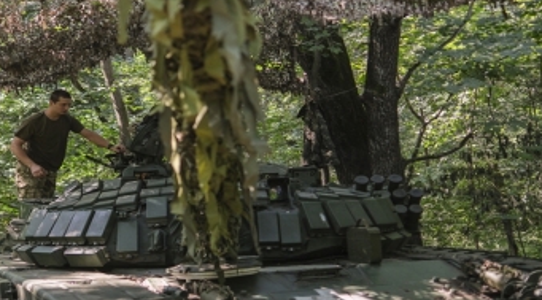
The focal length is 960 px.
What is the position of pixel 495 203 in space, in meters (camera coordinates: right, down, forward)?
(3.50, 0.84, 15.37)

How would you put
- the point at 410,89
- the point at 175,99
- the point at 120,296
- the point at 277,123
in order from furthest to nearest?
the point at 277,123, the point at 410,89, the point at 120,296, the point at 175,99

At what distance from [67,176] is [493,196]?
834 centimetres

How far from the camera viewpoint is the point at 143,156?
28.7 ft

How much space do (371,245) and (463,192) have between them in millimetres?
9079

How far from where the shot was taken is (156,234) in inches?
283

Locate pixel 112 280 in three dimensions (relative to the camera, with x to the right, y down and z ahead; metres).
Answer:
(-1.16, 0.95, 7.00)

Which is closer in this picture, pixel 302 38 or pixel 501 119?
pixel 302 38

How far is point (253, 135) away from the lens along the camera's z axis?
3.52 m

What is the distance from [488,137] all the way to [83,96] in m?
7.75

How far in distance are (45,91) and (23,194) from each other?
525 centimetres

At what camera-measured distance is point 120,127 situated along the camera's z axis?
686 inches

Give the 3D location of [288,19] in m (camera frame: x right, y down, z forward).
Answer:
(0.19, -1.44, 10.63)

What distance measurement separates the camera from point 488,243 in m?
17.6

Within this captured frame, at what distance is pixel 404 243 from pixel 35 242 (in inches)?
127

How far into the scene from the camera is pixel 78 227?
7.44 m

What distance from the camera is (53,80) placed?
1366 cm

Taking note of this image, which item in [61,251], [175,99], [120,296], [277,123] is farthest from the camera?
[277,123]

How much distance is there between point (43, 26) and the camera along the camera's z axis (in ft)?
36.0

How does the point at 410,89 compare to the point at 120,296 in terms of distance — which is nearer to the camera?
the point at 120,296

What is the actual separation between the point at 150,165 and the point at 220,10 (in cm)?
529

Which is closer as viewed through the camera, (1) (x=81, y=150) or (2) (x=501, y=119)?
(2) (x=501, y=119)

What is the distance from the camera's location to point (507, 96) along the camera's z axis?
50.4ft
